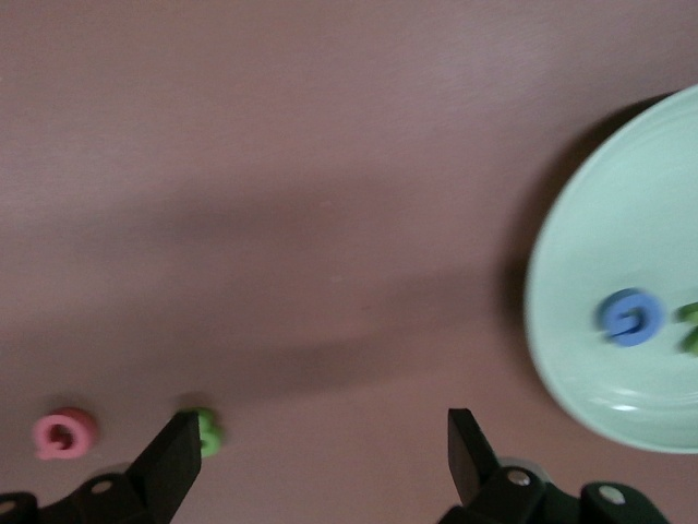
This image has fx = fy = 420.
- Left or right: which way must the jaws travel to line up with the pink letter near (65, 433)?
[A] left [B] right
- [A]
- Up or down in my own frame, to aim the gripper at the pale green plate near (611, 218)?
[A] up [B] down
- [A]
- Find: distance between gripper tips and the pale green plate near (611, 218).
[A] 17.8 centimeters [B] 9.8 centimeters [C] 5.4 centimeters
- [A]
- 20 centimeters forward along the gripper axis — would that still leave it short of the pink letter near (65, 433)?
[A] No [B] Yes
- [A]
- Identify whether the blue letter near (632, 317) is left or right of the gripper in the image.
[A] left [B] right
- [B]
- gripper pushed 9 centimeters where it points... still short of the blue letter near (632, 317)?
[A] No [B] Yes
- [A]
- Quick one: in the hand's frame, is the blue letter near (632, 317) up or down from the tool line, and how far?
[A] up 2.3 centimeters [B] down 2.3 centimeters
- [A]
